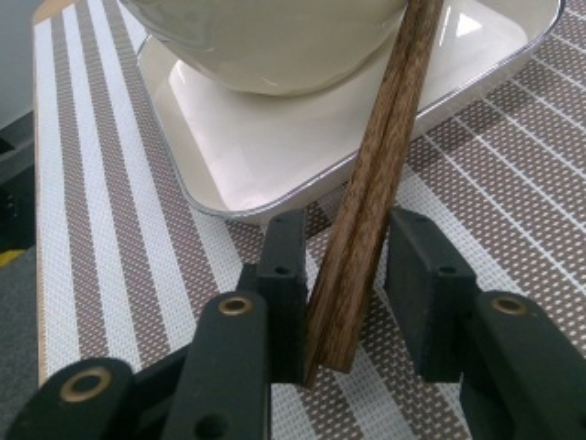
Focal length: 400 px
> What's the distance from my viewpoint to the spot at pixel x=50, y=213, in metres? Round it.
Estimated at 0.19 m.
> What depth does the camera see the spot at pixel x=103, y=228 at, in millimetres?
Somewhere near 176 mm.
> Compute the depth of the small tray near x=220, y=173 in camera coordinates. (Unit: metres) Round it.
That's 0.16 m.
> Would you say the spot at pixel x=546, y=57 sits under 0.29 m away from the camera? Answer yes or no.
Yes.
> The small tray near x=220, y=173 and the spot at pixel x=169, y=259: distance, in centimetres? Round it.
4 cm or so.
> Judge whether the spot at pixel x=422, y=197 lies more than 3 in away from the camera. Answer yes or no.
Yes.
